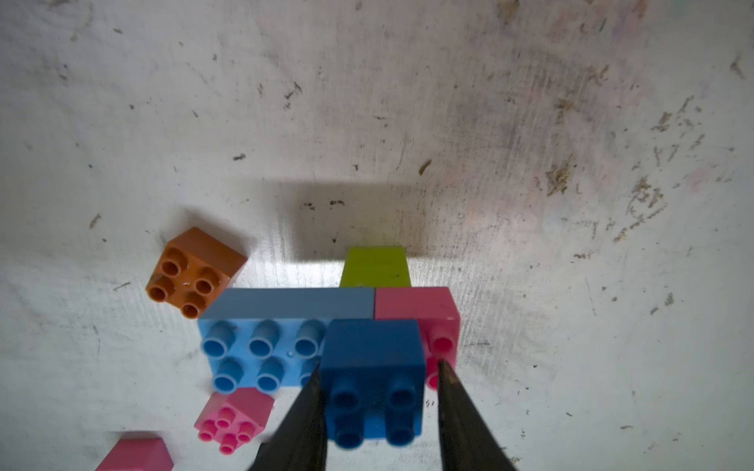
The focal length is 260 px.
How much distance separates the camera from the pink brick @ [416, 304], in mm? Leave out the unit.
99

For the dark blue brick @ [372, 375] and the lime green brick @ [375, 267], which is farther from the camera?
lime green brick

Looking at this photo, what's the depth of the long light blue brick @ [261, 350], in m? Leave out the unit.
0.095

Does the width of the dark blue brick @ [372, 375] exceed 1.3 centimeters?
yes

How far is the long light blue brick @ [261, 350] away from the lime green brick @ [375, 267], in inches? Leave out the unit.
2.3

